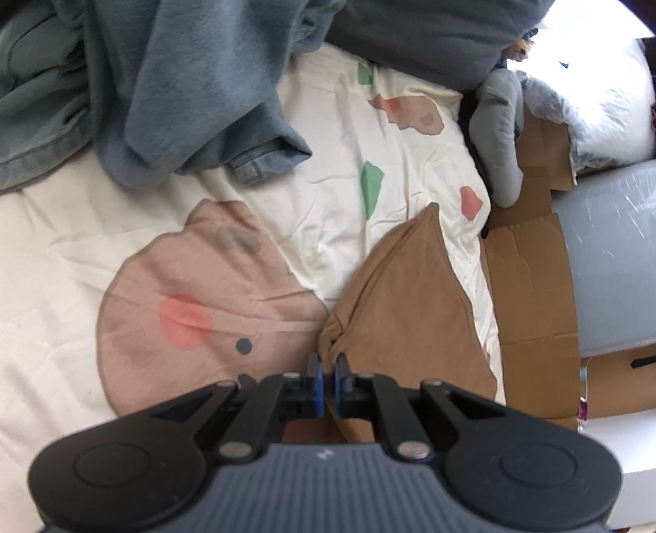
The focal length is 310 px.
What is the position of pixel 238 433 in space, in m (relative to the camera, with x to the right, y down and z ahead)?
(-0.021, 0.035, 0.064)

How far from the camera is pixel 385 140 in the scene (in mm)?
356

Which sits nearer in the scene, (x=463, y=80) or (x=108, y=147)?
(x=108, y=147)

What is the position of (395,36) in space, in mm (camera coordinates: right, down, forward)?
(100, -352, 309)

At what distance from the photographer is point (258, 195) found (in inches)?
8.78

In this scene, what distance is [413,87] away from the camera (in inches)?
15.39

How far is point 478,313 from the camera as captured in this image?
1.653ft

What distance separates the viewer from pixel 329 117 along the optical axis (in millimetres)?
298

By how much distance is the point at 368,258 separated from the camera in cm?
27.7

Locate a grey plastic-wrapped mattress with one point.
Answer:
(615,254)

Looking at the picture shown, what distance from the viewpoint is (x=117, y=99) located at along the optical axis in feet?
0.400

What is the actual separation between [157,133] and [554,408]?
869mm

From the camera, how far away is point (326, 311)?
258 millimetres

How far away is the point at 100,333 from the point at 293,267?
0.502ft

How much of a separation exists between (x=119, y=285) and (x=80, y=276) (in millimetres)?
25

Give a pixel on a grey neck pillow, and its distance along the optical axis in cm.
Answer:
(500,135), 42.9 cm

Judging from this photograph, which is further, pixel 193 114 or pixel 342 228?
pixel 342 228

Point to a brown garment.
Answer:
(406, 312)

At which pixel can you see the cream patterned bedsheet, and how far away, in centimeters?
(328, 213), 26.9 centimeters

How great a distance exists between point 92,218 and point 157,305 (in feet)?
0.219

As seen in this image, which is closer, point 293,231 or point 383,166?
point 293,231
